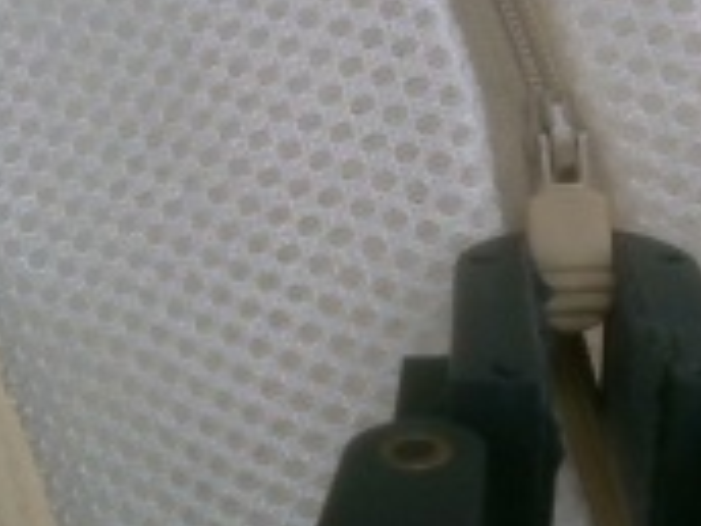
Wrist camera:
<question>Which is closer to where the photo was taken from, the surface at 18,426 or the surface at 246,55?</question>
<answer>The surface at 246,55</answer>
<question>Seen from the camera, which is farther off, the surface at 425,470 or the surface at 690,205?</question>
<answer>The surface at 690,205</answer>
<question>Please tell me the depth of the surface at 540,254 as seen from the camera. Give it in mm.</question>
<answer>~94 millimeters</answer>
<question>distance from the surface at 654,242 to the surface at 690,205? Give it in mm.</question>
<answer>~15 millimeters</answer>
<question>Distance between the surface at 10,95 and the surface at 540,254 please
Give it in mm.</question>
<answer>~87 millimeters</answer>
<question>Answer this for the image: the surface at 654,242 closer to the camera than the surface at 10,95? (yes/no)</question>
<answer>Yes</answer>
